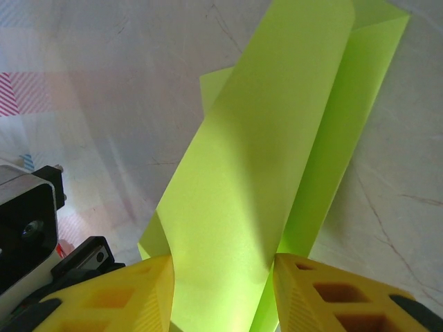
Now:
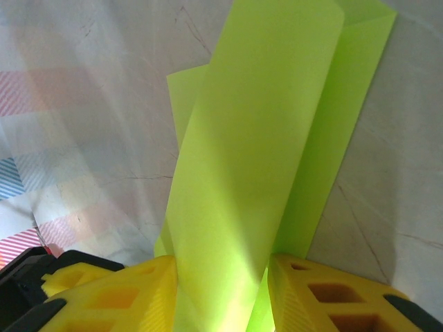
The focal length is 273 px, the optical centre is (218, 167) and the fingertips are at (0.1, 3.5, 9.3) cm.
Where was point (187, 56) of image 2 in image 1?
[216, 48]
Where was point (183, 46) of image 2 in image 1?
[211, 39]
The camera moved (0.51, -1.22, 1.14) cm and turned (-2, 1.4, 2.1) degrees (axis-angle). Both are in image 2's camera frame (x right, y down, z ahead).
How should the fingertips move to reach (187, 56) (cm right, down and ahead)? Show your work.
Same point in image 1: (216, 48)
Lens distortion: small
Without the rotation = (216, 48) rotated by (2, -1.4, -2.1) degrees = (205, 37)
Shift in y = 37 − 56 = -19 px
Pixels from centre = 37 − 167 = -130 px
Depth = (focal length × move down − pixels from centre × move ahead) ÷ shift = (273 × (-1.22) − (-130) × 1.14) ÷ (-19) = (-333.06 − (-148.2)) ÷ (-19) = -184.86 ÷ (-19) = 9.7 cm
Right of the camera = (x − centre x) × depth ÷ focal length = (187 − 218) × 9.7 ÷ 273 = -1.1 cm
Down from the camera = (y − centre y) × depth ÷ focal length = (56 − 167) × 9.7 ÷ 273 = -3.9 cm
Offset = (right, down, depth) − fingertips = (-1.1, -3.9, 9.7) − (0.1, 3.5, 9.3) = (-1.2, -7.4, 0.4) cm
Between the fingers? no
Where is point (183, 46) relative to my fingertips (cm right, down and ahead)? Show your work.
Same point in image 1: (211, 39)
Lens distortion: small
Without the rotation = (211, 39) rotated by (2, -1.4, -2.1) degrees = (199, 27)
Shift in y = 27 − 46 = -19 px
Pixels from centre = 27 − 167 = -140 px
Depth = (focal length × move down − pixels from centre × move ahead) ÷ shift = (273 × (-1.22) − (-140) × 1.14) ÷ (-19) = (-333.06 − (-159.6)) ÷ (-19) = -173.46 ÷ (-19) = 9.1 cm
Right of the camera = (x − centre x) × depth ÷ focal length = (183 − 218) × 9.1 ÷ 273 = -1.2 cm
Down from the camera = (y − centre y) × depth ÷ focal length = (46 − 167) × 9.1 ÷ 273 = -4.0 cm
Offset = (right, down, depth) − fingertips = (-1.2, -4.0, 9.1) − (0.1, 3.5, 9.3) = (-1.3, -7.5, -0.2) cm
Between the fingers? no
